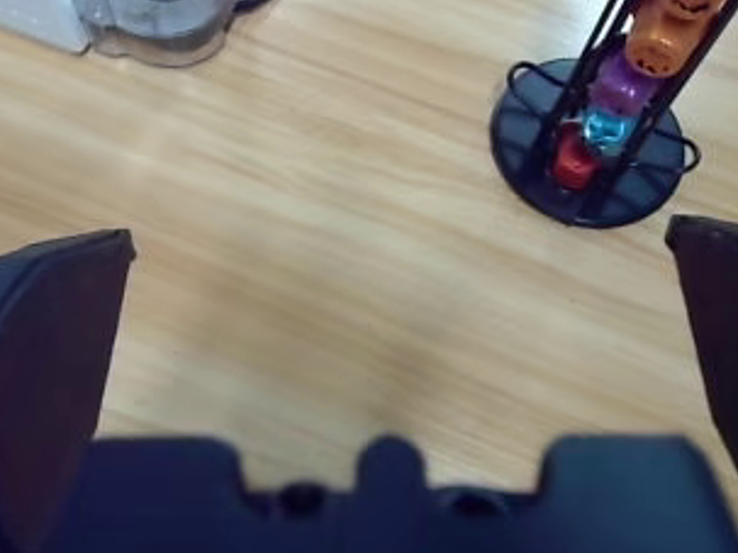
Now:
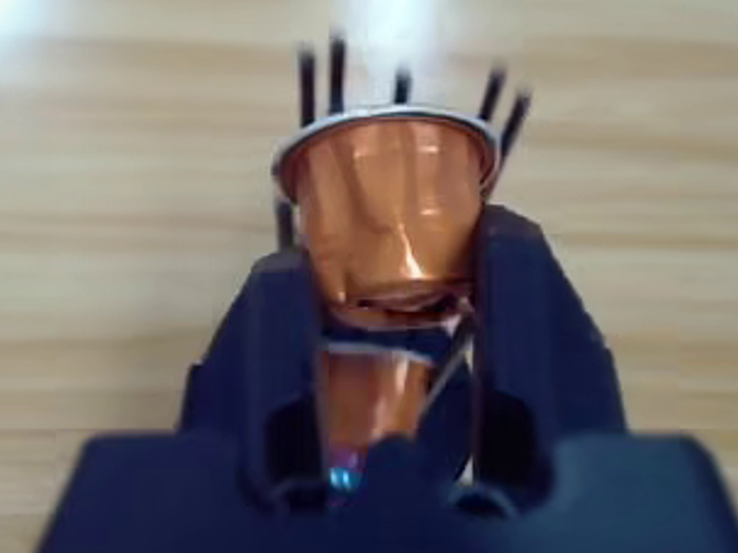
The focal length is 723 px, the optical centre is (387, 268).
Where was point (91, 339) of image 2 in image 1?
[419, 39]
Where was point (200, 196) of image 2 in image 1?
out of view
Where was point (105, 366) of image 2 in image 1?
[425, 58]
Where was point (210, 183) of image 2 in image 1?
out of view
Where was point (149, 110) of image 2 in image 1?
out of view
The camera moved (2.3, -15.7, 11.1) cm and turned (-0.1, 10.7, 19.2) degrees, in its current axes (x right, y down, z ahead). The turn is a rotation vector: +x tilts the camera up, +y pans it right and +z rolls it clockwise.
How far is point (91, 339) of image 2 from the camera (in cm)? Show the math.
Match in image 1: (419, 39)
Lens distortion: small
Without the rotation = (419, 39) rotated by (0.1, -10.7, -19.2) degrees = (206, 58)
Shift in y = 58 - 339 = -281 px
Pixels from centre = 58 - 268 = -210 px
Depth = (focal length * move down - pixels from centre * move ahead) / shift = (723 * (-15.7) - (-210) * 11.1) / (-281) = (-11351.1 - (-2331)) / (-281) = -9020.1 / (-281) = 32.1 cm
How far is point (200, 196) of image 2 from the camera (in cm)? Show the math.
Match in image 1: out of view, so can't triangulate
Depth ~ 35.7 cm
